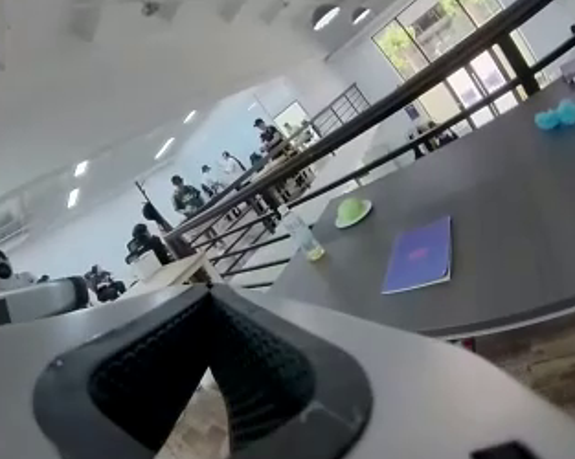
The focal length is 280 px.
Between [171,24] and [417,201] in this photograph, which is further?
[171,24]

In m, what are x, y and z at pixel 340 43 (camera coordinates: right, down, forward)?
(1.612, -4.621, 6.200)

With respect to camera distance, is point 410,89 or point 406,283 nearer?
point 406,283

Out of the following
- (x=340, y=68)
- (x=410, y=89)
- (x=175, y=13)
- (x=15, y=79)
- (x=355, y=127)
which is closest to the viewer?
(x=410, y=89)

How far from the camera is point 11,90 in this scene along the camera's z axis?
1.64m

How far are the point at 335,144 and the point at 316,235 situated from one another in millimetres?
481

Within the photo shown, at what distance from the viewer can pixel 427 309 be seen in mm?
541

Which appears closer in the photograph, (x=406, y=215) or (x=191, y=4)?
(x=406, y=215)

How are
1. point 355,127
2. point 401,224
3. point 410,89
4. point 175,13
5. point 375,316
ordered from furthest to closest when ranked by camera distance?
point 175,13 > point 355,127 > point 410,89 > point 401,224 > point 375,316

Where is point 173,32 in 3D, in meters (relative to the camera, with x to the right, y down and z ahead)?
(-1.681, -3.062, 3.338)

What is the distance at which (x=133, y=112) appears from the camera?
2700mm

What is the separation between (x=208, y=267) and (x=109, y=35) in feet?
10.70

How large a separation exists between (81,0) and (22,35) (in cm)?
80.6

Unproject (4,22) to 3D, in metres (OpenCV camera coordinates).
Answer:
(-2.421, -1.688, 1.137)

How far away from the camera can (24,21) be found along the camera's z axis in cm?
144.0

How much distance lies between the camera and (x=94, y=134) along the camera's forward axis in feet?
7.56

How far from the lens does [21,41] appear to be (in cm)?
159.2

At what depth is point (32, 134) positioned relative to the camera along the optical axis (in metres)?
1.80

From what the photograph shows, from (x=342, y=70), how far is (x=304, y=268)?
673.9 centimetres

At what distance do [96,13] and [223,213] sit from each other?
285.5cm

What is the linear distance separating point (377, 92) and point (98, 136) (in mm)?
6262

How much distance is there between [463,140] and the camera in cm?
94.5

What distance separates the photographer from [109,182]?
481.2cm
